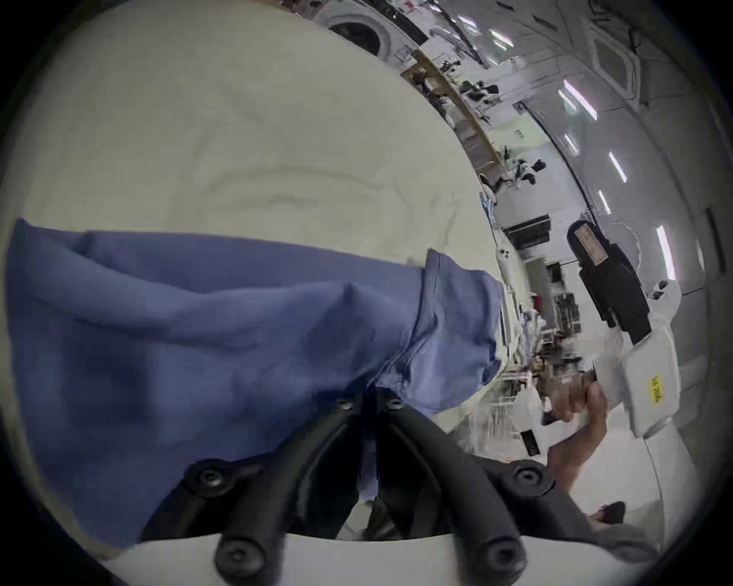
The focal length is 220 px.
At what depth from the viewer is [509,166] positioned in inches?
115.04

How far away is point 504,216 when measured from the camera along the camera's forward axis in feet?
12.79

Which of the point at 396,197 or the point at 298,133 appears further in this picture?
the point at 396,197

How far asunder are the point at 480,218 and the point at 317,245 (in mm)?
596

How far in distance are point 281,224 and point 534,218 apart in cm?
514.9

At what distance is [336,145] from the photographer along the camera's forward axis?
0.18 m

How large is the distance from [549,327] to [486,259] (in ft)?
10.34

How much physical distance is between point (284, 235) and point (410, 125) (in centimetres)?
44.9

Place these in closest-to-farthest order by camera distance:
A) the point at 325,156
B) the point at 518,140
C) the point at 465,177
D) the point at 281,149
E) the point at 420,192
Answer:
the point at 281,149 → the point at 325,156 → the point at 420,192 → the point at 465,177 → the point at 518,140

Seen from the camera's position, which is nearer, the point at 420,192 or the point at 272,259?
the point at 272,259

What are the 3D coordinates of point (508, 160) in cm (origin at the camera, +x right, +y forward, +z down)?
(258.4, 291.9, -241.9)

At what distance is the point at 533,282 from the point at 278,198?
3.73 metres

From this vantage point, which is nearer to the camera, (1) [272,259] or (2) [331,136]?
(1) [272,259]

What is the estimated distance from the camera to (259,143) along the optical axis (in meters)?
0.12

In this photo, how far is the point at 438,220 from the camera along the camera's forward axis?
0.30 m

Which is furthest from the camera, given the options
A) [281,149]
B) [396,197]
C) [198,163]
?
[396,197]

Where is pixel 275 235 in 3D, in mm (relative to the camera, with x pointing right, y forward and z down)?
(-54, 118, -34)

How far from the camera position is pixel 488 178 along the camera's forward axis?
3322 mm

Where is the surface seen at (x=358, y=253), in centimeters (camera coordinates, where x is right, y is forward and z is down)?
(-0.6, 16.6, -3.1)

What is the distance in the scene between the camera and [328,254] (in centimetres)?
14.3

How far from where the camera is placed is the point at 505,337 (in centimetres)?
47.2

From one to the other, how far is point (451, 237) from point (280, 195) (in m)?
0.28

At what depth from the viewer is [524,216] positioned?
3.64 meters
